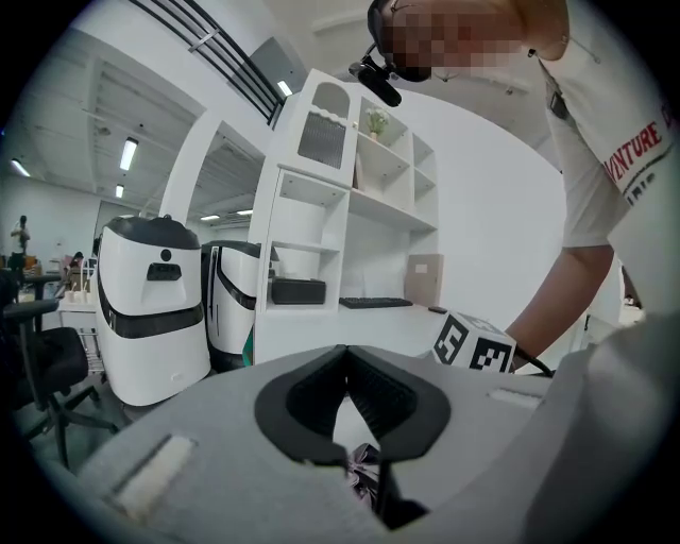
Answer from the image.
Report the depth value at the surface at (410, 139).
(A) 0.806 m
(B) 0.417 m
A
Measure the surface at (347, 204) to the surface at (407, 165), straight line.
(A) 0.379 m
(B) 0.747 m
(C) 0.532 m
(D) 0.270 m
C
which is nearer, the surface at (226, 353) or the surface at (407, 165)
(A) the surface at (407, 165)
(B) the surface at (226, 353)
A
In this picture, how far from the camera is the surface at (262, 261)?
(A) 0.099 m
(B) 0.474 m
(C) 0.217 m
B
